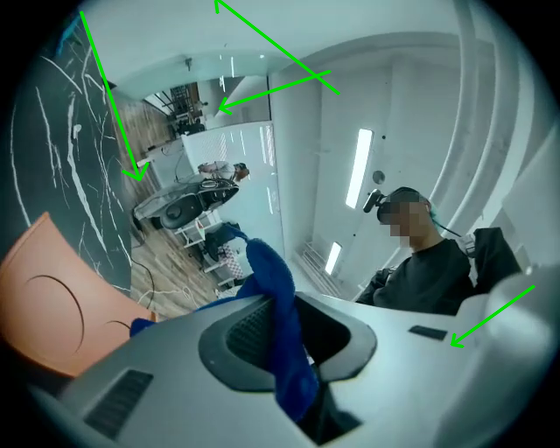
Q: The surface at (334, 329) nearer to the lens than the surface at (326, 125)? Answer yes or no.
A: Yes.
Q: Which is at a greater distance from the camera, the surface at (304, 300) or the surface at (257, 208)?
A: surface at (257, 208)
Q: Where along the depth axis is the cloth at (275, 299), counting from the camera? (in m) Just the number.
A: 0.10
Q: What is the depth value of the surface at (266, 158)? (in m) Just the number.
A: 2.72
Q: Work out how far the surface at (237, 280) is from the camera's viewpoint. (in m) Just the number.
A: 3.53
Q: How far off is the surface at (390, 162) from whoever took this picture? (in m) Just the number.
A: 1.64
